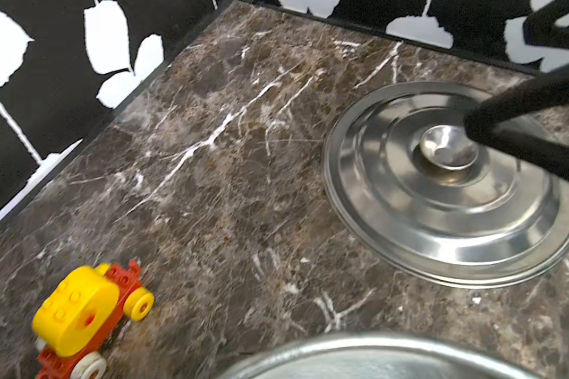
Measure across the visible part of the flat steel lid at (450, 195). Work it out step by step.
Actual size ~ 26.2 cm
Endpoints: (361, 98), (528, 279)
Size in pixels = sqrt((528 - 361)**2 + (279 - 98)**2) = 246 px
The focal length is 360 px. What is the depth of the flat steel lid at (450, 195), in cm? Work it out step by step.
Depth = focal length * actual size / size in pixels = 360 * 26.2 / 246 = 38.3 cm
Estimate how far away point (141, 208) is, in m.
0.411
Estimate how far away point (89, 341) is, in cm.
30.2
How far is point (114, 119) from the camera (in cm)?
51.4
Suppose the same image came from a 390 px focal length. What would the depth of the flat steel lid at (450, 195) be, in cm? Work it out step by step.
Depth = focal length * actual size / size in pixels = 390 * 26.2 / 246 = 41.5 cm
